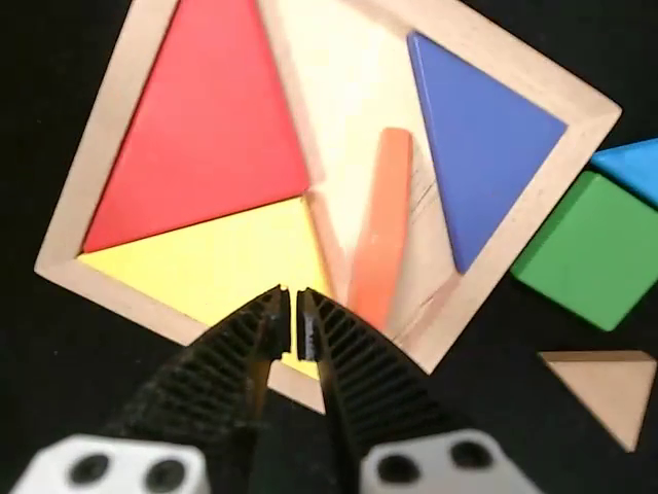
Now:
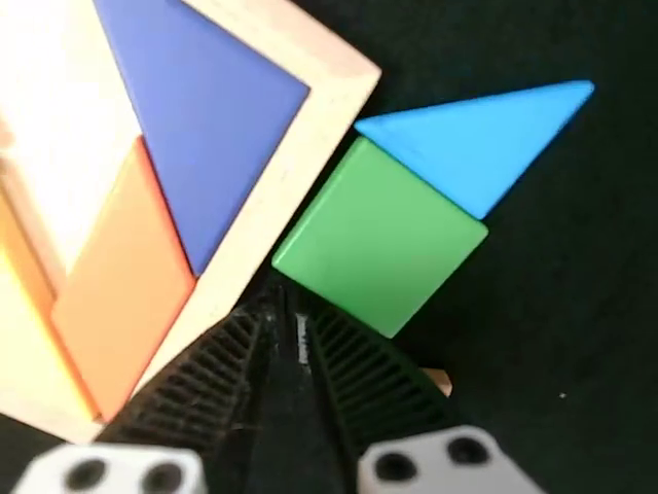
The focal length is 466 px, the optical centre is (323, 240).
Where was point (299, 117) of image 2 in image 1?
[555, 148]
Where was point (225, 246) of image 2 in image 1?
[483, 254]
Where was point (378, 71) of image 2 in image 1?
[620, 111]
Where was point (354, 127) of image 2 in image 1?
[593, 157]
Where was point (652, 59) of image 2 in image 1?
out of view
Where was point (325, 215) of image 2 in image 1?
[567, 225]
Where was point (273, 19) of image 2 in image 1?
[544, 77]
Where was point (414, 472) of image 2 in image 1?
on the gripper
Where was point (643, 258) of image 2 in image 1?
out of view
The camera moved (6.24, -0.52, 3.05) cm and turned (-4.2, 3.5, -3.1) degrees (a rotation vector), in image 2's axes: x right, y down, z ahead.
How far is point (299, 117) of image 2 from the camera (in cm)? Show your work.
In image 1: (555, 148)
Lens distortion: small
Without the rotation = (555, 148) rotated by (4.2, -3.5, 3.1) degrees = (529, 127)
Shift in x = 529 - 299 = 230 px
Pixels from centre = 529 - 323 = 206 px
Depth = (focal length × move right - pixels from centre × move ahead) / shift = (466 × 6.24 - 206 × 3.05) / 230 = (2907.84 - 628.3) / 230 = 2279.54 / 230 = 9.9 cm
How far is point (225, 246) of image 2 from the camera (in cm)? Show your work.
In image 1: (483, 254)
Lens distortion: small
Without the rotation = (483, 254) rotated by (4.2, -3.5, 3.1) degrees = (452, 228)
Shift in x = 452 - 225 = 227 px
Pixels from centre = 452 - 323 = 129 px
Depth = (focal length × move right - pixels from centre × move ahead) / shift = (466 × 6.24 - 129 × 3.05) / 227 = (2907.84 - 393.45) / 227 = 2514.39 / 227 = 11.1 cm
